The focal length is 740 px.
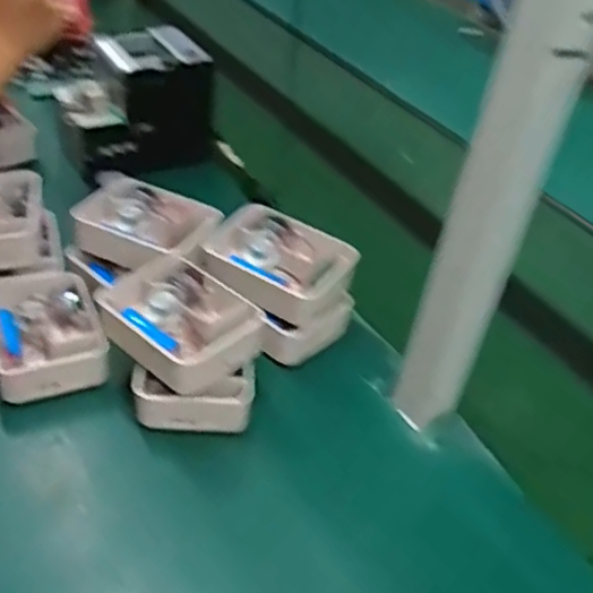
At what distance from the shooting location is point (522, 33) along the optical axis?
19.03 inches

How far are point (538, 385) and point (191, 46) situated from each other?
0.595 meters

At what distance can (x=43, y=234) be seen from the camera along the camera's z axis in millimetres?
758

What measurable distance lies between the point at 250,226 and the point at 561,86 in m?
0.366

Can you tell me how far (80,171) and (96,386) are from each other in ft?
1.326

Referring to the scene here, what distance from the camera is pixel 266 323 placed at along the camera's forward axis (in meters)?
0.653

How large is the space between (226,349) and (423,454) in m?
0.201

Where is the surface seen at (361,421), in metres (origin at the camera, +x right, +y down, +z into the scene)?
(0.059, 0.114, 0.682)

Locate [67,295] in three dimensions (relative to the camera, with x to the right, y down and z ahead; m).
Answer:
(-0.223, -0.001, 0.704)

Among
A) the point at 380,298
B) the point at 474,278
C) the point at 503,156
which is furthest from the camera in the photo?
the point at 380,298

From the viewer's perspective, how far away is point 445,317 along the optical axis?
599 millimetres

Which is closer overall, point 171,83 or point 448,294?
point 448,294

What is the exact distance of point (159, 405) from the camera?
0.619 metres

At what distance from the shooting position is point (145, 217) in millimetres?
777

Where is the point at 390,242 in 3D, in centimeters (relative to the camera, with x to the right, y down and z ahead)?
(13.2, -7.5, 105.2)

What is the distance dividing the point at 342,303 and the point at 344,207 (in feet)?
1.042

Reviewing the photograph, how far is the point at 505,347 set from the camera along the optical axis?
80.3cm

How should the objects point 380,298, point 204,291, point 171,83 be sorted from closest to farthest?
point 204,291 < point 171,83 < point 380,298

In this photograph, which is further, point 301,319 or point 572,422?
point 572,422

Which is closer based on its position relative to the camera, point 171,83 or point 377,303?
point 171,83

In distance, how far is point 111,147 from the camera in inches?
36.34

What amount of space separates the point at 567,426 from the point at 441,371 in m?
0.241

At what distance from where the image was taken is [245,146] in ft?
3.253
